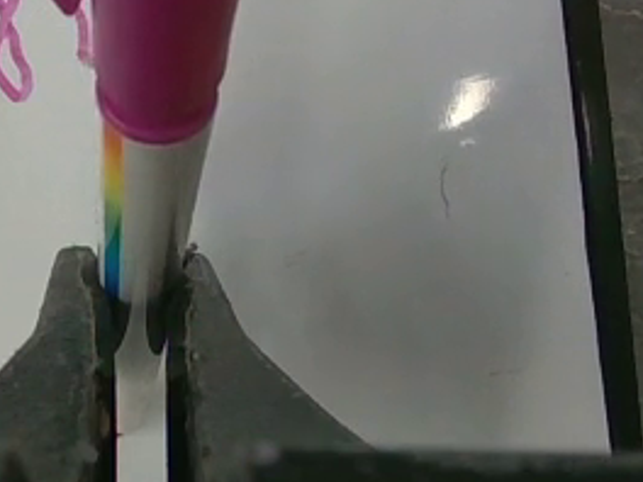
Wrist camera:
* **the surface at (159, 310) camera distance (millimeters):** 127
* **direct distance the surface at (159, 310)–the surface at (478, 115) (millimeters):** 76
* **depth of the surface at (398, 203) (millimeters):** 179
